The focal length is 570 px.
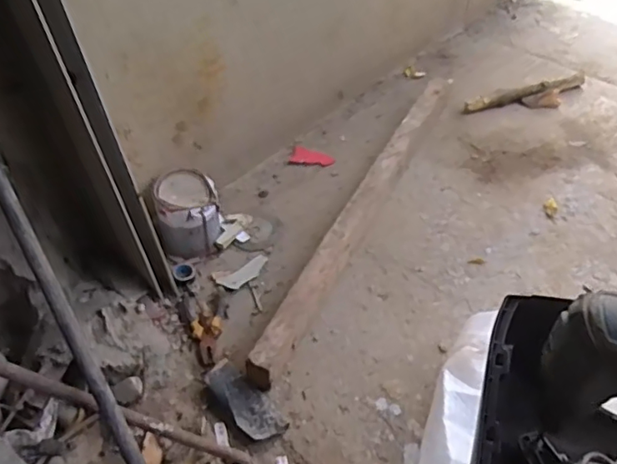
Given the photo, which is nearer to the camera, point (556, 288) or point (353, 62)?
point (556, 288)

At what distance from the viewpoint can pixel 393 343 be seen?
917 millimetres

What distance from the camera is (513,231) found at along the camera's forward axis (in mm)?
1068

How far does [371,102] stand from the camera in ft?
4.465

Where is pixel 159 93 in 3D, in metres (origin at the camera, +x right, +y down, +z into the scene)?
(-0.247, -0.230, 0.944)

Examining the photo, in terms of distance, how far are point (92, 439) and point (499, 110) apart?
108.3 centimetres

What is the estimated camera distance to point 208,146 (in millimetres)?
1088

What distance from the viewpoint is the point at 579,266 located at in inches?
38.99

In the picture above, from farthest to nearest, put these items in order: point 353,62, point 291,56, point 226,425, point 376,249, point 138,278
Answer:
point 353,62
point 291,56
point 376,249
point 138,278
point 226,425

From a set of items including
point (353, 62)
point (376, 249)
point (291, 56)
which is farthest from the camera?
point (353, 62)

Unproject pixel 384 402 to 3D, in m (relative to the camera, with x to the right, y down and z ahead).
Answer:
(0.113, 0.252, 0.841)

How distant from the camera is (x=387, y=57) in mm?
1408

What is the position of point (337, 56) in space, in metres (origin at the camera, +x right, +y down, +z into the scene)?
(0.064, -0.393, 1.275)

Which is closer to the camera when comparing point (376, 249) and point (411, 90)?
point (376, 249)

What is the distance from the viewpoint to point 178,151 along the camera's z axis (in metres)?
1.034

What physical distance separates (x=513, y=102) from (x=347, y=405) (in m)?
0.858

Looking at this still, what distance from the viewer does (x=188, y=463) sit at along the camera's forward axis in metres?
0.765

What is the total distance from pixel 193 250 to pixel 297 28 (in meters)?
0.493

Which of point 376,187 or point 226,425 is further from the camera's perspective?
point 376,187

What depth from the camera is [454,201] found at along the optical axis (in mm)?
1140

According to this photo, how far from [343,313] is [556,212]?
47.2 centimetres

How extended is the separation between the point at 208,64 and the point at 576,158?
2.557ft

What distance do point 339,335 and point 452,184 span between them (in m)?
0.437
